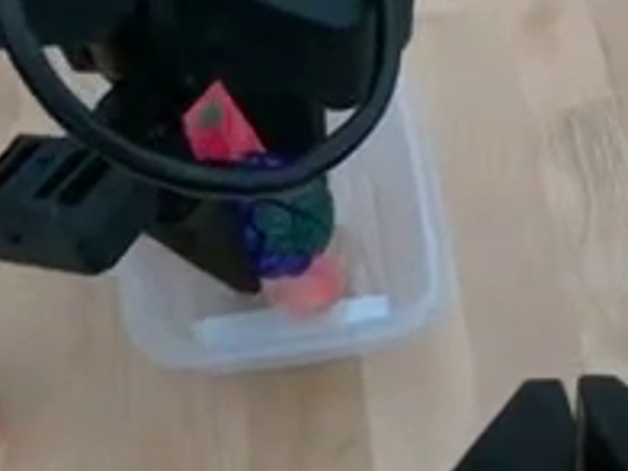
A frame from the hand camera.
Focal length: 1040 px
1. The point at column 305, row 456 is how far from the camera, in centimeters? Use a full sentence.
From the viewpoint of this photo, the point at column 305, row 456 is 41.2 centimeters away.
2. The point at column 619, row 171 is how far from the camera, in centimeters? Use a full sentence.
From the viewpoint of this photo, the point at column 619, row 171 is 47.1 centimeters away.
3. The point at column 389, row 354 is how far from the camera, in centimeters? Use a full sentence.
From the viewpoint of this photo, the point at column 389, row 354 is 43.5 centimeters away.
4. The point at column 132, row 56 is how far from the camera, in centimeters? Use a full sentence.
From the viewpoint of this photo, the point at column 132, row 56 is 31.9 centimeters away.
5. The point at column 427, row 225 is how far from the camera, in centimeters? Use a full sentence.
From the viewpoint of this photo, the point at column 427, row 225 is 43.0 centimeters away.
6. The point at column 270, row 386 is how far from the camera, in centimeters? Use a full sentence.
From the viewpoint of this photo, the point at column 270, row 386 is 42.8 centimeters away.
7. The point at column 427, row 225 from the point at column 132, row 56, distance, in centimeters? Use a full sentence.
The point at column 427, row 225 and the point at column 132, row 56 sit about 15.8 centimeters from each other.
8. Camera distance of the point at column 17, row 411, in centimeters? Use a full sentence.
From the lens, the point at column 17, row 411 is about 43.0 centimeters away.
